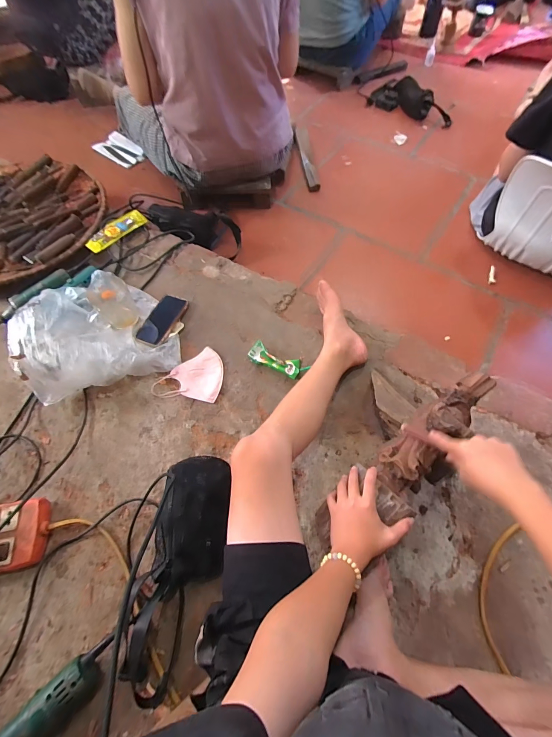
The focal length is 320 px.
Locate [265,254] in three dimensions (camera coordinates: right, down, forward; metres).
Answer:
(-0.033, -0.347, 0.963)

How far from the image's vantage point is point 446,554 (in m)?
0.539

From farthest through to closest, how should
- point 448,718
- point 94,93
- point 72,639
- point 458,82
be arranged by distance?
point 458,82
point 94,93
point 72,639
point 448,718

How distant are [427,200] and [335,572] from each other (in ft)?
3.767

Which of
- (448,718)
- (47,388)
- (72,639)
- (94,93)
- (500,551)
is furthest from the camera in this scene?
(94,93)

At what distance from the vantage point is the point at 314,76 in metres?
1.369

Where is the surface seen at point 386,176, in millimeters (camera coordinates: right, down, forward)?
(392, -677, 1118)

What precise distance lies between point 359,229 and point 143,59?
0.690 metres

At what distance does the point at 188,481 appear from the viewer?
53.9cm

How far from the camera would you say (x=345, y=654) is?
1.381 feet

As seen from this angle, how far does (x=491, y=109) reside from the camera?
1.260 m

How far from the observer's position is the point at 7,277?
0.758 metres

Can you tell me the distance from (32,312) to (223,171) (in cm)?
64.5

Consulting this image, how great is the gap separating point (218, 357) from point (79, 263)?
0.448m

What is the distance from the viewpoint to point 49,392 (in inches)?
25.29

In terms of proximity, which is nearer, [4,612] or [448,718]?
[448,718]

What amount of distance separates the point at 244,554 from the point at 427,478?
383 mm

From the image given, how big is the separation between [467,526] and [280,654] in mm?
456

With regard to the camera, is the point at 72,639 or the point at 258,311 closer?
the point at 72,639

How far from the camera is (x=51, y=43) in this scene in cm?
114.3

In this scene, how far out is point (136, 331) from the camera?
0.731 metres

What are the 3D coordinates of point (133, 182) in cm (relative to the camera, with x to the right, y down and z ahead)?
(-50.3, -65.6, 111.6)

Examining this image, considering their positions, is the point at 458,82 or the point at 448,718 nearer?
the point at 448,718
